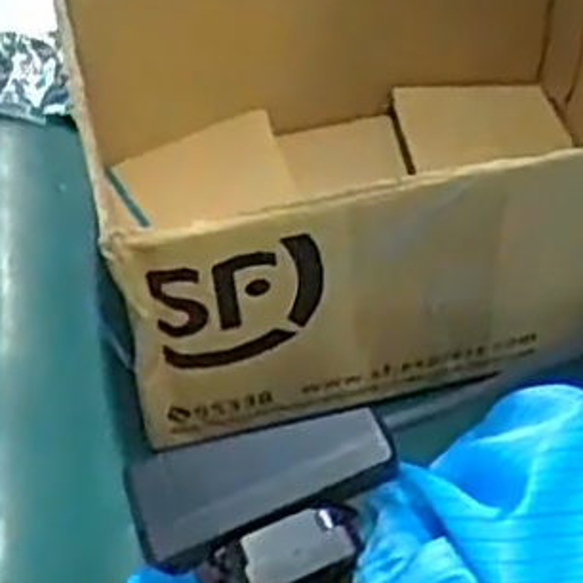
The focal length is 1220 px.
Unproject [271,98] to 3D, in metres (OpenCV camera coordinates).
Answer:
(-0.008, -0.079, 0.500)

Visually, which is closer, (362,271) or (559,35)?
(362,271)

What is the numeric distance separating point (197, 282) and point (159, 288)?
0.011 meters

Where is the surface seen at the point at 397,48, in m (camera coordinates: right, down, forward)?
(0.043, -0.099, 0.496)

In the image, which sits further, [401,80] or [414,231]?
[401,80]

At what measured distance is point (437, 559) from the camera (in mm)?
309

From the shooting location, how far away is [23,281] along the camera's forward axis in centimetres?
45.9

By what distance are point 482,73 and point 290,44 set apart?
0.085 metres

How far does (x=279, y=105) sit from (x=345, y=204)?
16.5 centimetres

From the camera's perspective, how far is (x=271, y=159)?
511 mm

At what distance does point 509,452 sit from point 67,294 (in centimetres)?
19.6

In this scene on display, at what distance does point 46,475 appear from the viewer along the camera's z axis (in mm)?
409

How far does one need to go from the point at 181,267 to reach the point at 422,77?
0.655 feet

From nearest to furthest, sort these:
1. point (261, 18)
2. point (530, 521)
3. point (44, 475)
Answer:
point (530, 521)
point (44, 475)
point (261, 18)

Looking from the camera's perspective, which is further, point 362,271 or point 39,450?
point 39,450

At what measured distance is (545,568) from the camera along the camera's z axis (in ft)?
0.988

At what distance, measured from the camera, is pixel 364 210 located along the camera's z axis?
13.78 inches

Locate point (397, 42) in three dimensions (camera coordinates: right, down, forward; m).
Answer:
(0.043, -0.101, 0.495)

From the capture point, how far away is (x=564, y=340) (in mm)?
418

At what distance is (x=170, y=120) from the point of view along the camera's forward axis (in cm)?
50.8

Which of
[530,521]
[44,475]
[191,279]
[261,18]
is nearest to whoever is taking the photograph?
[530,521]

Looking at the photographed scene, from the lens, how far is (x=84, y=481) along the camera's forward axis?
41.1cm
